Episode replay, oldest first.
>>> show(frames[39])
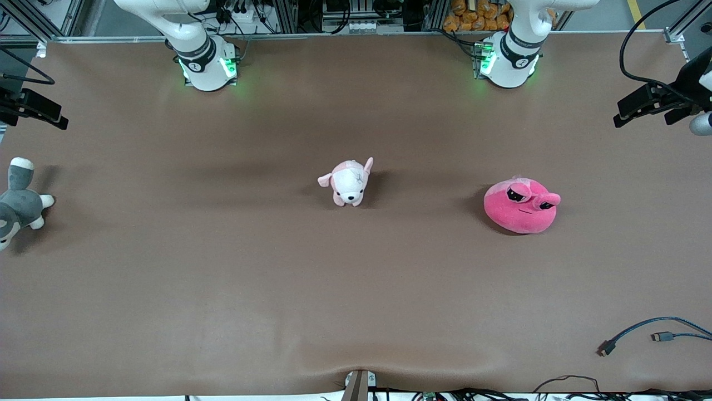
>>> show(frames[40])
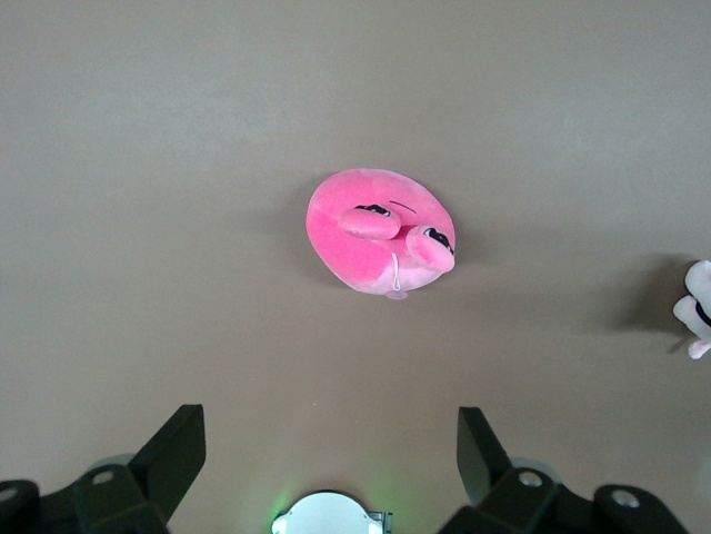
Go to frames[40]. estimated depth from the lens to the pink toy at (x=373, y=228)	41.8 cm
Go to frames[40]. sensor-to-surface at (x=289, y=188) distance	59.2 cm
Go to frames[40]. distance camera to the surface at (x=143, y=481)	11.3 cm
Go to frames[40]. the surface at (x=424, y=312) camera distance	63.3 cm
